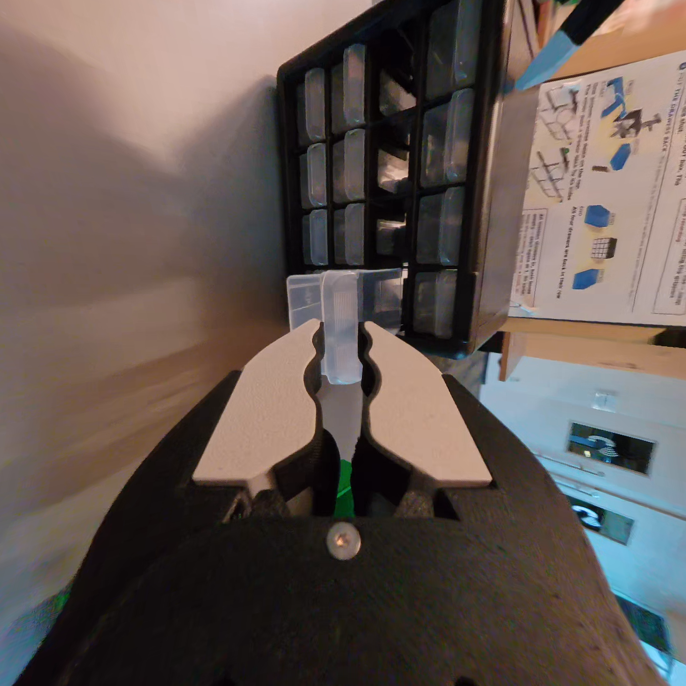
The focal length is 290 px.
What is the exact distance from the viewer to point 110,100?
0.20 m

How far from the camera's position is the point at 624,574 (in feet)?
12.65

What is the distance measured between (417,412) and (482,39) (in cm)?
24.7

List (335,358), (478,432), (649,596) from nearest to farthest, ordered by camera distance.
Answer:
1. (478,432)
2. (335,358)
3. (649,596)

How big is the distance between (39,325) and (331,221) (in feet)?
0.80

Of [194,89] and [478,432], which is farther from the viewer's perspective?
[194,89]

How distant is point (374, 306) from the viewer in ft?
0.69

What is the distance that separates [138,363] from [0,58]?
0.19 meters

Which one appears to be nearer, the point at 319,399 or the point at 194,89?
the point at 194,89

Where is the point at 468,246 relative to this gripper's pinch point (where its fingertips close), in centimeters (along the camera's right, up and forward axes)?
(9.2, 6.2, 6.6)

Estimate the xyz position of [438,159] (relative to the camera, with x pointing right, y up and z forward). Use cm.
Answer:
(7.3, 14.1, 22.1)

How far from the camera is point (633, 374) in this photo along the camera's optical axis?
348.3cm

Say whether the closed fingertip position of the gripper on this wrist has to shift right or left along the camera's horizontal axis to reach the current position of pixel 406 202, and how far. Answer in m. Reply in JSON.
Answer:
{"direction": "right", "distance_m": 0.054}

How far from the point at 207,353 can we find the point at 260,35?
1.013 feet

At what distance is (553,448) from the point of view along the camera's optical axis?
409.2 centimetres

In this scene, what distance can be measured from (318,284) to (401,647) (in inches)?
5.25

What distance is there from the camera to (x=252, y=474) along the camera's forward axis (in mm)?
64

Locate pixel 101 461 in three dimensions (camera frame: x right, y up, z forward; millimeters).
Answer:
(-191, -94, 228)

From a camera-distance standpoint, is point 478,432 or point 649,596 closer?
point 478,432

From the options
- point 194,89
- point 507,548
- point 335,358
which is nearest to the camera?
point 507,548

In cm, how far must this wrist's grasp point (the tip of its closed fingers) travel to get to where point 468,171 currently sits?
15.6

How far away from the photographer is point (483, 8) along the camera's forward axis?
181mm

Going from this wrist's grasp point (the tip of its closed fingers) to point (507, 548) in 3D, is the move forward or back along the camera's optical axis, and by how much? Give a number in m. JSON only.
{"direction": "back", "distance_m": 0.093}

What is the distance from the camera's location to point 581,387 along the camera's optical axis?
3.80 meters

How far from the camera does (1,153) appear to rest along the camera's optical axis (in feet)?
0.55

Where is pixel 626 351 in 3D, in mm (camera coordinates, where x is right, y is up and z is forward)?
(4268, -121, 4333)

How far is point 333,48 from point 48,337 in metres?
0.31
